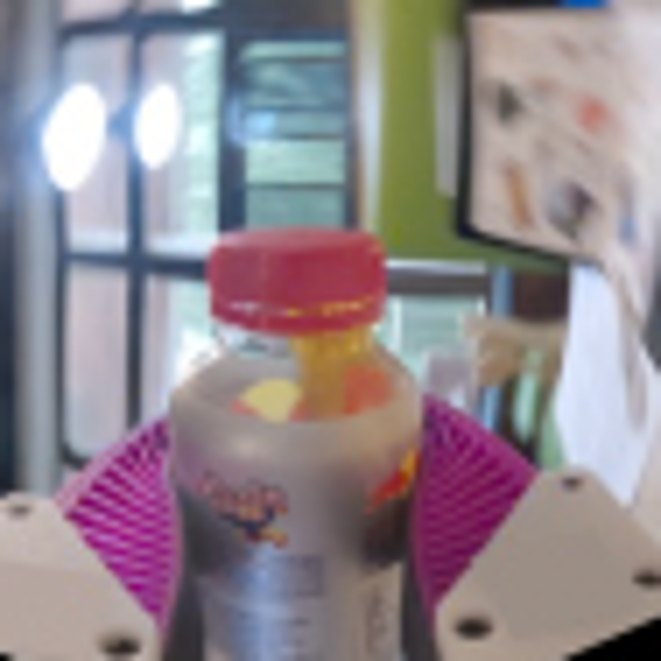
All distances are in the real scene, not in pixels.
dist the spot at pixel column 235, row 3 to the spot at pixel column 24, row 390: 2.57 m
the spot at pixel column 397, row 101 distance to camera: 1.13 m
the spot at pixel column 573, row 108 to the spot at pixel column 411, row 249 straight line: 0.76 m
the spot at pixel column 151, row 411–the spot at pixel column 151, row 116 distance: 1.83 m
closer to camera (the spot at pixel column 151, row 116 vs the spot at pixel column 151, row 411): the spot at pixel column 151, row 116
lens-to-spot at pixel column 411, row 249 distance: 1.26 m
